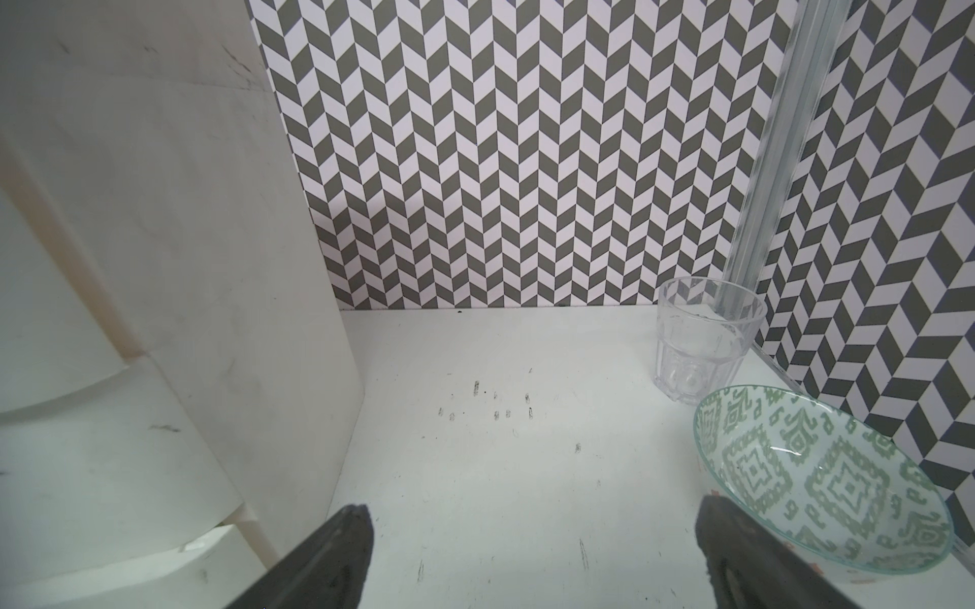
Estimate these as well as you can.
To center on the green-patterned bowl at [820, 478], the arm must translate right.
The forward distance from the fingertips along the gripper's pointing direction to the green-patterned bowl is nine centimetres.
